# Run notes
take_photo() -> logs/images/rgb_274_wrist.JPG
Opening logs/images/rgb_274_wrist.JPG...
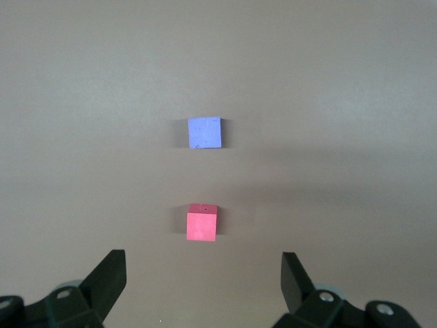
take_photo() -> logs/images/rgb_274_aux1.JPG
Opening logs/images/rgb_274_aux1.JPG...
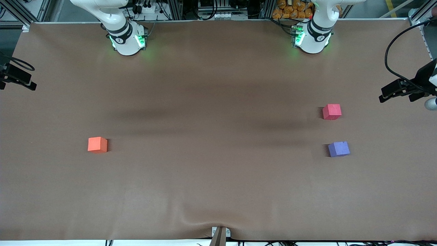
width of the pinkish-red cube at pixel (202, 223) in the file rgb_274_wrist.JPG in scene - 6.1 centimetres
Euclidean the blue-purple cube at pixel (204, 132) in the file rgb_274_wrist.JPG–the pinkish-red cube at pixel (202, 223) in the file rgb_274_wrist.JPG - 18.3 centimetres
